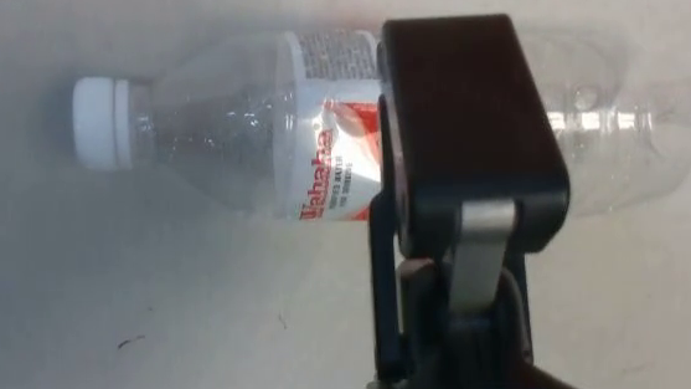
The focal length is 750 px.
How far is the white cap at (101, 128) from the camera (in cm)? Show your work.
Actual size ≈ 3.2 cm
Edges: (99, 78), (104, 171)
Apparent size = √((104 − 99)² + (171 − 78)²) = 93 px
Depth = focal length × actual size / apparent size = 750 × 3.2 / 93 = 25.8 cm
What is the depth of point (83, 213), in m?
0.331
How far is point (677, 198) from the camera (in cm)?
37.9
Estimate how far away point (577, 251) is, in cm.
39.3
